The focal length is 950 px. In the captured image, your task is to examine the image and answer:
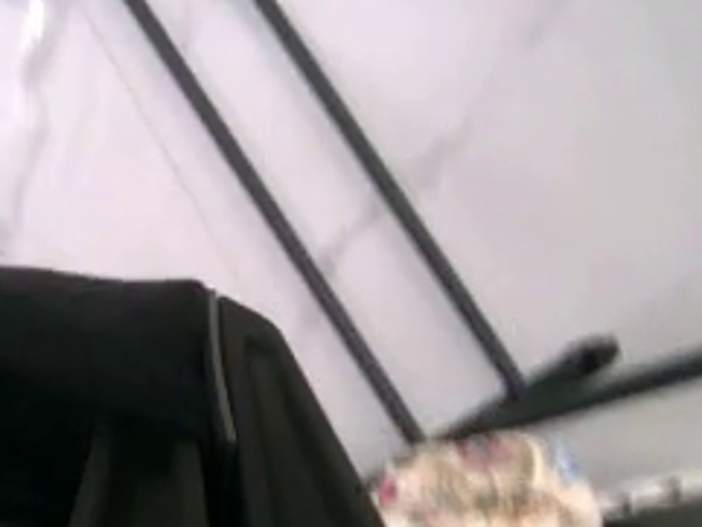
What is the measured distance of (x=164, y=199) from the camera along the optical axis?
1032 millimetres

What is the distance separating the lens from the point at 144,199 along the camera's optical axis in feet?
3.35

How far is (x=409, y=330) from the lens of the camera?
1103 mm

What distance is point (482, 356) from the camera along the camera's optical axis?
1.13 metres

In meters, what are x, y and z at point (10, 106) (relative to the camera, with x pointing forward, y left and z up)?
(0.993, 0.367, 0.174)

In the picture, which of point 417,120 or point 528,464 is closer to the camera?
point 528,464

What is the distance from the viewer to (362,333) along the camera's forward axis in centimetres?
108.1

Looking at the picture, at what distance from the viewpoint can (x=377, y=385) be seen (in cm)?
106.0

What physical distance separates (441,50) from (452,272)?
0.29 metres

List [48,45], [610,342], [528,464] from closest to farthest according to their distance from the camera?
[528,464]
[48,45]
[610,342]

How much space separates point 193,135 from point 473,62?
0.38 metres

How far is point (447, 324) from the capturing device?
112.6cm

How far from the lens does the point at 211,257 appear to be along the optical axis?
1033 mm

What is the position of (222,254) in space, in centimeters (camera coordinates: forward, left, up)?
(104.0, 14.1, 1.0)

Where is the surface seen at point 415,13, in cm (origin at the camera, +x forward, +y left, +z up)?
(124.9, -7.0, 30.6)

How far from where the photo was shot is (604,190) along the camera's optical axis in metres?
1.27

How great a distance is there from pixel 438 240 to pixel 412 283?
0.07m

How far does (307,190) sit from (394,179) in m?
0.11

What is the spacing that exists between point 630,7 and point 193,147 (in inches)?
25.35

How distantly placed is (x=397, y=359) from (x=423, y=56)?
1.269ft

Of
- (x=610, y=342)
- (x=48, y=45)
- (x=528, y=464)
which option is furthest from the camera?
(x=610, y=342)

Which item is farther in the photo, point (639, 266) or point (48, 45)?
point (639, 266)
